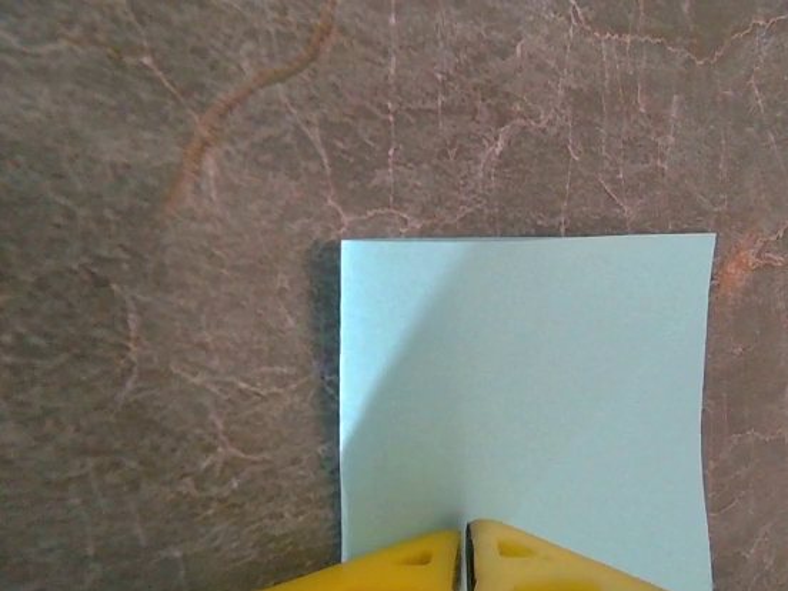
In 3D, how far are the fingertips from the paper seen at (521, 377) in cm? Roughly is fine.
I'd put it at 3 centimeters.

